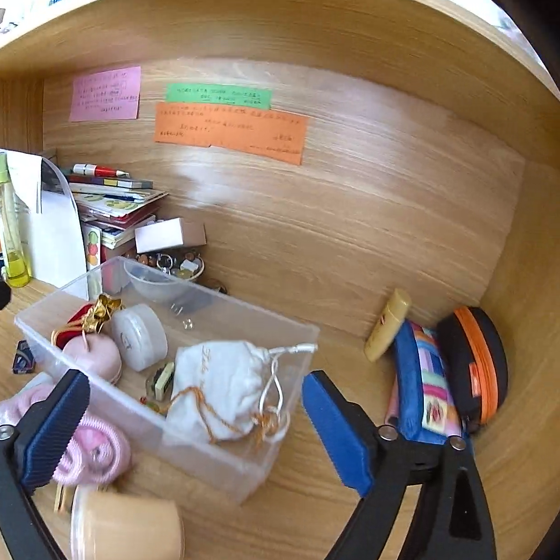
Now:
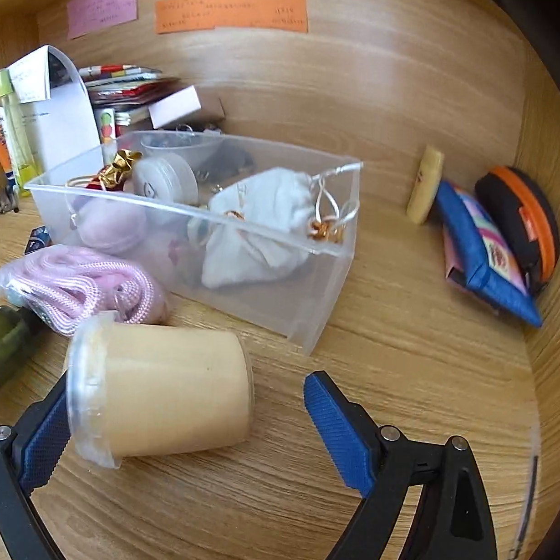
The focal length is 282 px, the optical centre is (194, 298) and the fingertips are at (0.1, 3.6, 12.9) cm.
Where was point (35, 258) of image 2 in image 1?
[27, 397]
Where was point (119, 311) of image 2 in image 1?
[98, 472]
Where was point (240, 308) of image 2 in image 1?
[188, 465]
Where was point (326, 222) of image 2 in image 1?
[267, 413]
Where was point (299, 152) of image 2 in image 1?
[264, 315]
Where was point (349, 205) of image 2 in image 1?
[291, 395]
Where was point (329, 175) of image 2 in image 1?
[284, 353]
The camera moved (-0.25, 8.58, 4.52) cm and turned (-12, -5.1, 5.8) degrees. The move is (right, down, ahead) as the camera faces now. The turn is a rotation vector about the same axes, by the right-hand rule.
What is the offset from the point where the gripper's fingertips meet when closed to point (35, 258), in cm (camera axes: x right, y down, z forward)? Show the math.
Match in image 1: (27, 397)
Lens distortion: too large to triangulate
Depth by eye ≈ 18.3 cm
Right of the camera ≈ -11.7 cm
Down from the camera ≈ -3.0 cm
Offset = (right, down, depth) - fingertips = (-11.7, -3.0, 18.3) - (0.1, 3.6, 12.9) = (-11.8, -6.6, 5.4) cm
Between the fingers? no
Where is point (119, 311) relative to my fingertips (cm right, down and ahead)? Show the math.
Match in image 1: (98, 472)
Lens distortion: too large to triangulate
Depth by eye ≈ 15.2 cm
Right of the camera ≈ -4.2 cm
Down from the camera ≈ 0.7 cm
Offset = (right, down, depth) - fingertips = (-4.2, 0.7, 15.2) - (0.1, 3.6, 12.9) = (-4.3, -2.9, 2.3) cm
Between the fingers? no
